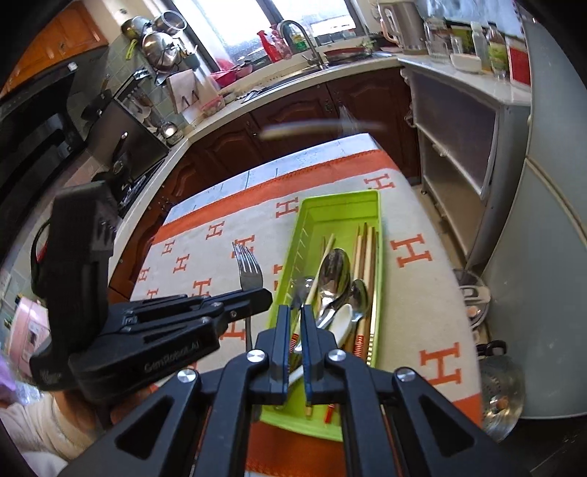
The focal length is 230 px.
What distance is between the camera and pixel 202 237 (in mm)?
482

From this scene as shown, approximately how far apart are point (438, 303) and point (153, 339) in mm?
264

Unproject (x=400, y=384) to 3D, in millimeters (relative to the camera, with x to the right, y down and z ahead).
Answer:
(36, 44, 60)

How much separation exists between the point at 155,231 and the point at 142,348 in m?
0.791

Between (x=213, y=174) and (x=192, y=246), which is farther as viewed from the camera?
(x=213, y=174)

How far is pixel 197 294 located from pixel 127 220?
0.460 m

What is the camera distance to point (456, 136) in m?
0.519

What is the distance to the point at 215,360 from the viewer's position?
11.19 inches

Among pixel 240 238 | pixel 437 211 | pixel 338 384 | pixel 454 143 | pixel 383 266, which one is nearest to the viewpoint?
pixel 338 384

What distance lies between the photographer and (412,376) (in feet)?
0.207

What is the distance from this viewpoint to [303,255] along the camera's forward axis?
12.41 inches

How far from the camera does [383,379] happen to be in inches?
2.67

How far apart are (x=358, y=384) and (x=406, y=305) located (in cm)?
19.8

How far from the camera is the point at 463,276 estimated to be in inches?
26.80

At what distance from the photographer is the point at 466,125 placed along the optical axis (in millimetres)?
433

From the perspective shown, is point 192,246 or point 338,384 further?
point 192,246

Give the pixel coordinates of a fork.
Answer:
(248, 269)

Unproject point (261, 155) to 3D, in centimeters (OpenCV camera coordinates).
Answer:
(-16.3, -49.4, 104.4)
